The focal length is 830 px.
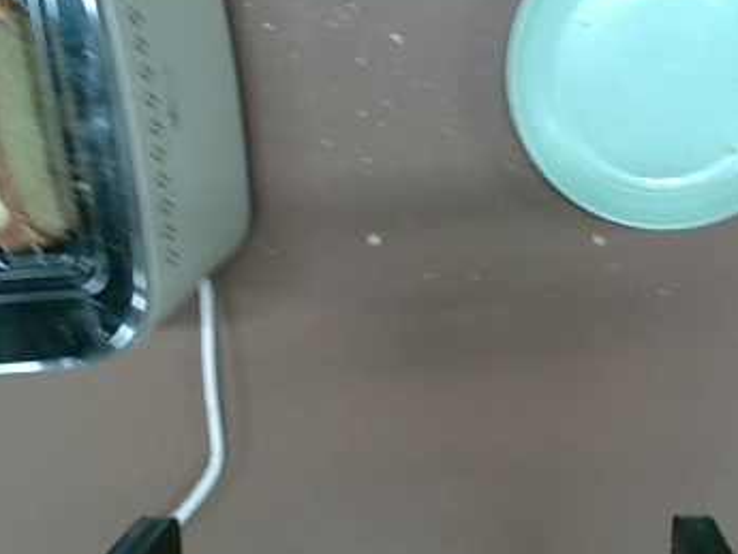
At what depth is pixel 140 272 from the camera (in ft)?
1.349

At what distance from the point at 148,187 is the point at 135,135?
25 mm

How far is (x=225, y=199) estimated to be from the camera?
1.666 feet

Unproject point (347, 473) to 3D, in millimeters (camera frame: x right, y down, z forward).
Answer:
(-14, 144, 631)

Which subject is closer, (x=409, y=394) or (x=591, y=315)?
(x=591, y=315)

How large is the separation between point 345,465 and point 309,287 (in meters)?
0.139

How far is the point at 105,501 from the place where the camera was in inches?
26.34

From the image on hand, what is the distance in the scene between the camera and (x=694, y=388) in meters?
0.566

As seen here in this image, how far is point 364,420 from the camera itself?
61.4 cm

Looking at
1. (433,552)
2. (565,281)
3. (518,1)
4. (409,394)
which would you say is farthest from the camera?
(433,552)

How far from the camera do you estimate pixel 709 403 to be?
0.568 metres

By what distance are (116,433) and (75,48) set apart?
13.88 inches

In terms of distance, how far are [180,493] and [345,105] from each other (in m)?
0.321

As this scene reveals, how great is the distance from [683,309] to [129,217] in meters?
0.361

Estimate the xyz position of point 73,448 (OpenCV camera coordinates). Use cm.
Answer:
(-21.6, 12.6, 65.8)

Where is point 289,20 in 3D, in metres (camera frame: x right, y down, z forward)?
(-0.050, -0.164, 0.530)

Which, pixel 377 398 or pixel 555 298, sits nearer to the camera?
pixel 555 298

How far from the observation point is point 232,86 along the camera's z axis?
0.524 meters

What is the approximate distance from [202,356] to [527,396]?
0.233 m

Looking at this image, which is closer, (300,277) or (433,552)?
(300,277)

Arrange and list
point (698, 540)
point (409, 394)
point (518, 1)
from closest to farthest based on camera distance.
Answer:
1. point (698, 540)
2. point (518, 1)
3. point (409, 394)

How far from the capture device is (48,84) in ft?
1.246

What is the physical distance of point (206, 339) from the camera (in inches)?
23.89
